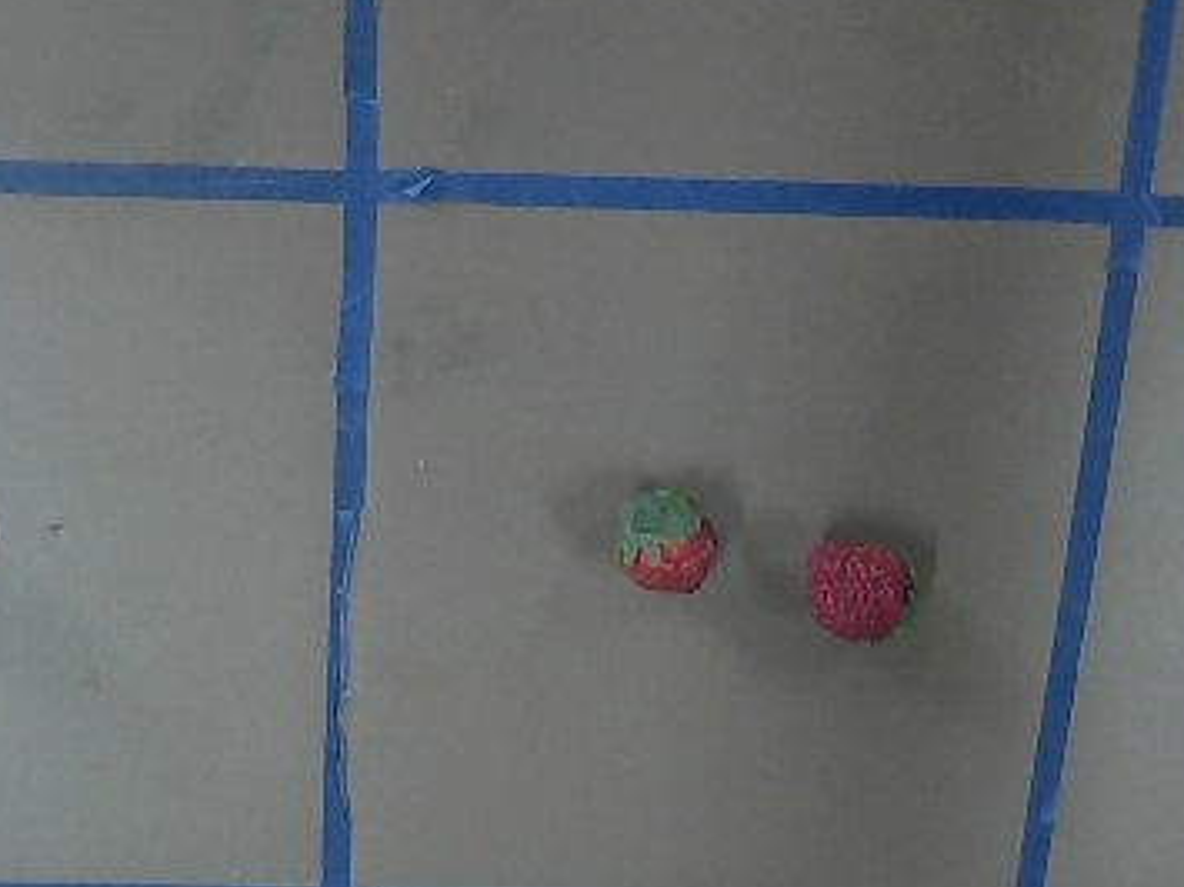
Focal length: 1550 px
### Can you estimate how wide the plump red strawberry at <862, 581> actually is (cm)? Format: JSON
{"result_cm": 3.0}

